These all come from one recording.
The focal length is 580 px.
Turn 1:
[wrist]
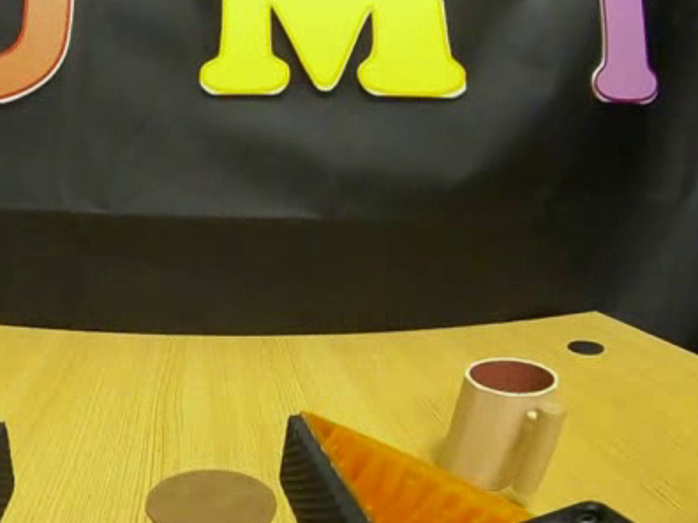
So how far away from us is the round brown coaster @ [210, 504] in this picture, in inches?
I'd say 13.8 inches.
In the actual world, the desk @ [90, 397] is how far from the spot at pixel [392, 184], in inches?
Straight line: 17.7 inches.
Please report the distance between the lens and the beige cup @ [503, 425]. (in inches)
I'd estimate 14.7 inches.
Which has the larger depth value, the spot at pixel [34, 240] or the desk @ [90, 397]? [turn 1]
The more distant is the spot at pixel [34, 240].
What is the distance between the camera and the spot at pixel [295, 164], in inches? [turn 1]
Somewhere near 26.4 inches.
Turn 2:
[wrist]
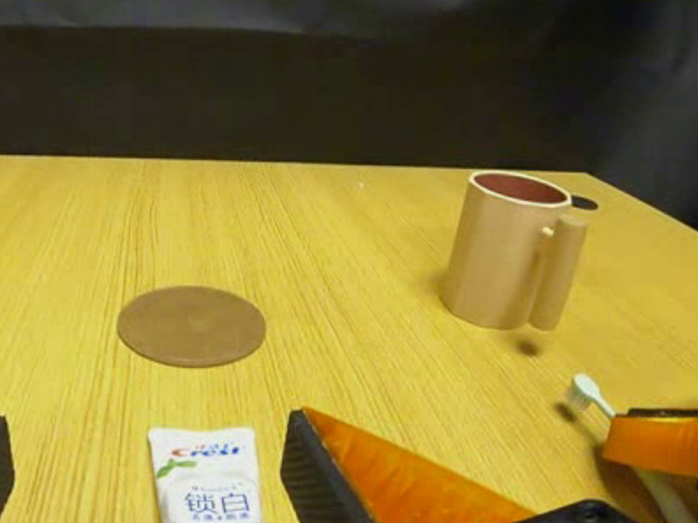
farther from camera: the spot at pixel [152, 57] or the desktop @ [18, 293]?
The spot at pixel [152, 57] sits farther back.
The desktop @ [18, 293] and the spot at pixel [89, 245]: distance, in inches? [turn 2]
Around 3.6 inches.
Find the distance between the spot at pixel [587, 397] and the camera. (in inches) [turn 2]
Around 11.6 inches.
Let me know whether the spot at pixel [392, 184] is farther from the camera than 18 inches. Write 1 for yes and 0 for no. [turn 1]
1
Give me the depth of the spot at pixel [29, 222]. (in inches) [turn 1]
Roughly 22.9 inches.
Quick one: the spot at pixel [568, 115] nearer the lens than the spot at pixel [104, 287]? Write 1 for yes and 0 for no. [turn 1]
0
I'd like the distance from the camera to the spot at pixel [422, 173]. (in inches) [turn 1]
28.1 inches, roughly.
